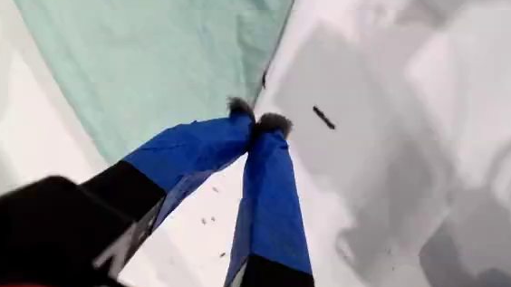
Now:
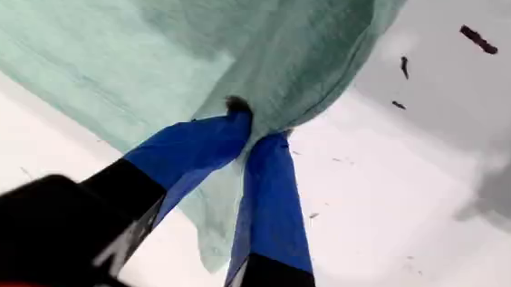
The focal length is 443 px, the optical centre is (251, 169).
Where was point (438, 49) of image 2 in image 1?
[306, 88]
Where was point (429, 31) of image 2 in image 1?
[300, 73]
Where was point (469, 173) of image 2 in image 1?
[331, 200]
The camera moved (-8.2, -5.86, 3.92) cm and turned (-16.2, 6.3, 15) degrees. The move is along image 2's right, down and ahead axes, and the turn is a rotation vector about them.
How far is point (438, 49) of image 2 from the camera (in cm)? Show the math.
Match in image 1: (306, 88)
Lens distortion: small
With the camera's turn undone = (306, 88) rotated by (16.2, -6.3, -15) degrees = (218, -57)
Shift in x = 218 - 438 = -220 px
Pixels from centre = 218 - 251 = -33 px
Depth = (focal length * move right - pixels from centre * move ahead) / shift = (443 * (-8.2) - (-33) * 3.92) / (-220) = (-3632.6 - (-129.36)) / (-220) = -3503.24 / (-220) = 15.9 cm
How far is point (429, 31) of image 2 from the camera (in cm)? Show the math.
Match in image 1: (300, 73)
Lens distortion: small
With the camera's turn undone = (300, 73) rotated by (16.2, -6.3, -15) degrees = (207, -73)
Shift in x = 207 - 429 = -222 px
Pixels from centre = 207 - 251 = -44 px
Depth = (focal length * move right - pixels from centre * move ahead) / shift = (443 * (-8.2) - (-44) * 3.92) / (-222) = (-3632.6 - (-172.48)) / (-222) = -3460.12 / (-222) = 15.6 cm
